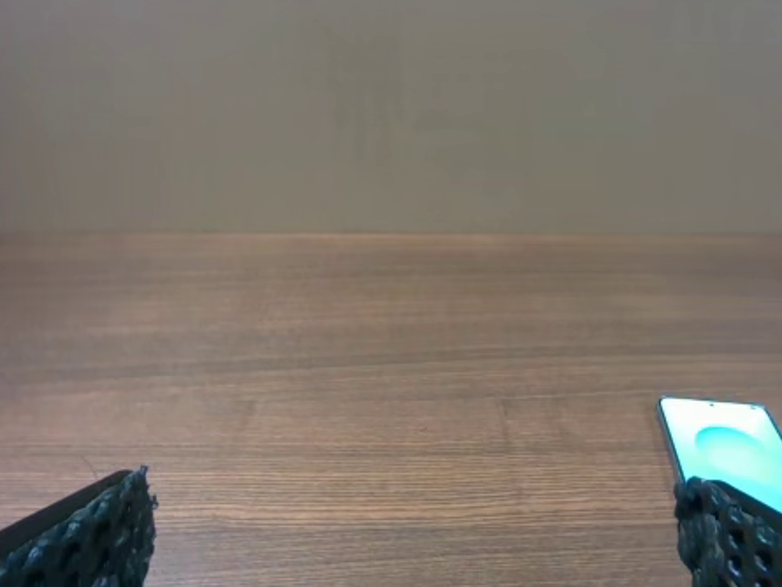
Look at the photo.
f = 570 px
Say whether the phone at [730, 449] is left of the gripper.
no

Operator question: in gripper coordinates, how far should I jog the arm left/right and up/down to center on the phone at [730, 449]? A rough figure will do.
The gripper should go 18 centimeters right and 16 centimeters down.

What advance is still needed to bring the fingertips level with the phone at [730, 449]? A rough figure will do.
Estimated 20 centimeters.

